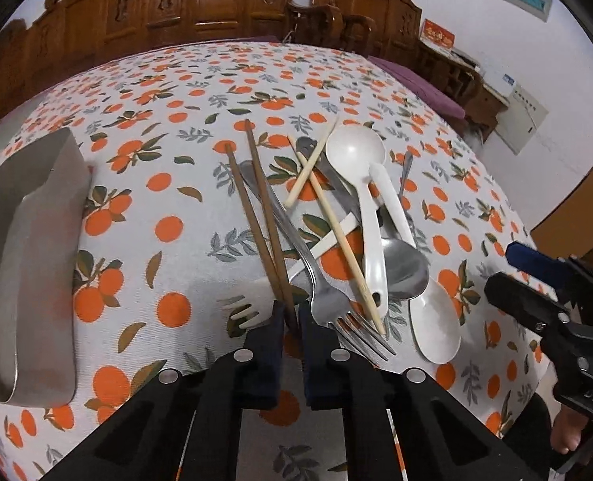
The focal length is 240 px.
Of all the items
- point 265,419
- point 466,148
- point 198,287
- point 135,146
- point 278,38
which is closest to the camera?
point 265,419

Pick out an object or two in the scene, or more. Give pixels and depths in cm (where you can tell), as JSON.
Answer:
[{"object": "grey metal tray", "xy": [27, 255]}, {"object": "white plastic fork", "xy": [244, 315], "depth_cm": 13.1}, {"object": "metal fork", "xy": [324, 291], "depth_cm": 14.5}]

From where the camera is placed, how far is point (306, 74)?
0.342 metres

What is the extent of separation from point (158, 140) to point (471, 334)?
0.328 m

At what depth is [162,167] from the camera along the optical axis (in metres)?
0.177

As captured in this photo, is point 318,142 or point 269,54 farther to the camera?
point 269,54

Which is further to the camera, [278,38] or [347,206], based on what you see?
[278,38]

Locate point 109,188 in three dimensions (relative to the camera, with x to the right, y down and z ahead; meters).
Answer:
(-0.156, -0.045, 0.157)

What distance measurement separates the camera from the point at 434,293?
0.158m

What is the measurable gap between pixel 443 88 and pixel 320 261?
1.380m

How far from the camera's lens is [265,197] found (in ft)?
0.577

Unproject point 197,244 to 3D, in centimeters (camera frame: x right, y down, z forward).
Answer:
(-6.3, 0.2, 14.8)

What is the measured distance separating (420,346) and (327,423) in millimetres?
78

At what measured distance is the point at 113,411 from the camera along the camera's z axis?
0.081 m

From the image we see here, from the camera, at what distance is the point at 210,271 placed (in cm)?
14.0

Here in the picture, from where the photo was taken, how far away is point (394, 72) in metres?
0.820

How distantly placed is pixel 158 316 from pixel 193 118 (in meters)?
0.204

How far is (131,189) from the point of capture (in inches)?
6.29
